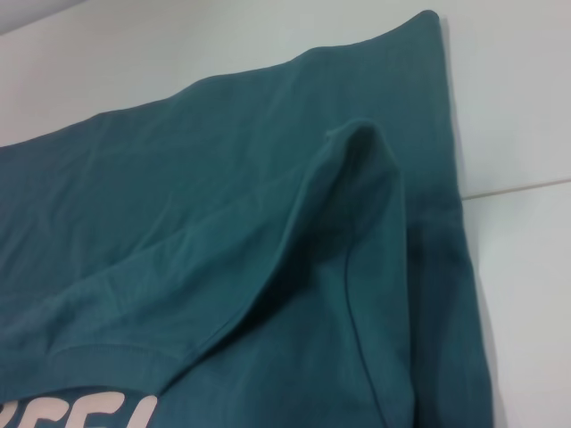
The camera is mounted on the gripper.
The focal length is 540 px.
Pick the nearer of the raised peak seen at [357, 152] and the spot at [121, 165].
the raised peak seen at [357, 152]

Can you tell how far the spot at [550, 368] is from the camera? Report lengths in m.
0.241 m

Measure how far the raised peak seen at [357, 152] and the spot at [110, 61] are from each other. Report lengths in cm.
53.1 cm

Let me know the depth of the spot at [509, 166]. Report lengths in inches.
12.8 in

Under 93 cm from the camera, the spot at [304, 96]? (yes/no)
yes

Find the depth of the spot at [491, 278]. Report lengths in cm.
28.1 cm

